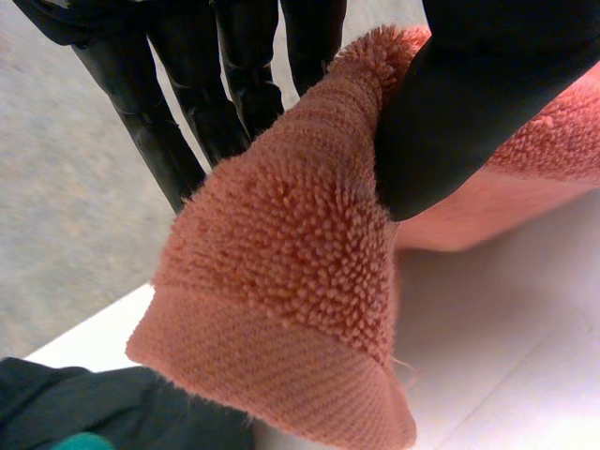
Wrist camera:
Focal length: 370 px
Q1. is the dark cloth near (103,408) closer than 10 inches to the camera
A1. No.

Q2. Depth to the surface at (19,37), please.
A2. About 19.6 inches.

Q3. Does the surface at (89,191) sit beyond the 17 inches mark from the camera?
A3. Yes.

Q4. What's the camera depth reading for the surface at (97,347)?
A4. About 21.4 inches.

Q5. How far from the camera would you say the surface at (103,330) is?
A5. About 22.7 inches.

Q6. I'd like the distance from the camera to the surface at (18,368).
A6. About 17.6 inches.

